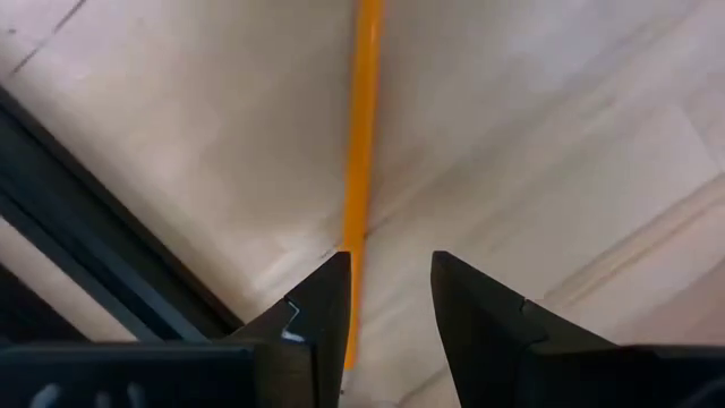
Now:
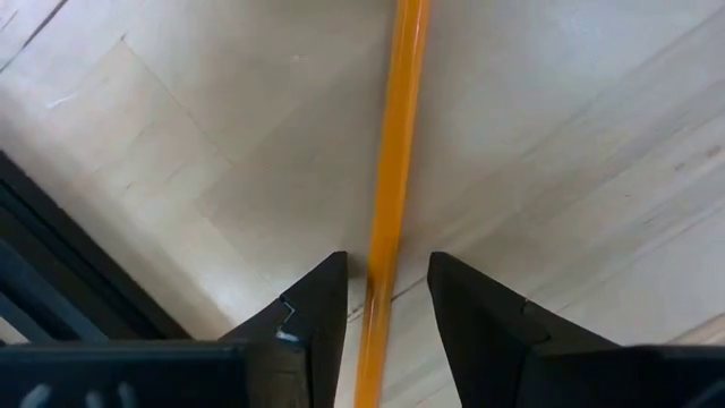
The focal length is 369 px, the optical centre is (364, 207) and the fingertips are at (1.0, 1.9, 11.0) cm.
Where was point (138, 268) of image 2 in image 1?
[172, 237]
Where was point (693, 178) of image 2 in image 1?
[597, 124]
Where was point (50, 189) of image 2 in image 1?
[76, 151]
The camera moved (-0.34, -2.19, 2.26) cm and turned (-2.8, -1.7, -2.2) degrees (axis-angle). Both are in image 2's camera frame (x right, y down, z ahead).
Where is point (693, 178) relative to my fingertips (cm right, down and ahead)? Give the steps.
Match in image 1: (597, 124)
Lens distortion: small
Without the rotation = (597, 124) rotated by (2.8, 1.7, 2.2) degrees = (619, 113)
Disparity in x = 619 - 693 = -74 px
Pixels from centre = 619 - 364 = 255 px
Depth = (focal length × move right - pixels from centre × move ahead) / disparity = (369 × (-0.34) - 255 × 2.26) / (-74) = (-125.46 - 576.3) / (-74) = -701.76 / (-74) = 9.5 cm
Right of the camera ≈ 8.6 cm
Down from the camera ≈ -0.7 cm
Offset = (right, down, depth) - fingertips = (8.6, -0.7, 9.5) - (1.0, 1.9, 11.0) = (7.6, -2.6, -1.5) cm
Between the fingers? no
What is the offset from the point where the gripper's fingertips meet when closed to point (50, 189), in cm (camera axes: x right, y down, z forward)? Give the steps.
Match in image 1: (76, 151)
Lens distortion: small
Without the rotation = (76, 151) rotated by (2.8, 1.7, 2.2) degrees = (93, 123)
Disparity in y = 123 - 189 = -66 px
Pixels from centre = 123 - 207 = -84 px
Depth = (focal length × move down - pixels from centre × move ahead) / disparity = (369 × (-2.19) - (-84) × 2.26) / (-66) = (-808.11 - (-189.84)) / (-66) = -618.27 / (-66) = 9.4 cm
Right of the camera = (x - centre x) × depth / focal length = (50 - 364) × 9.4 / 369 = -8.0 cm
Down from the camera = (y - centre y) × depth / focal length = (189 - 207) × 9.4 / 369 = -0.5 cm
Offset = (right, down, depth) - fingertips = (-8.0, -0.5, 9.4) - (1.0, 1.9, 11.0) = (-9.0, -2.4, -1.6) cm
Between the fingers? no
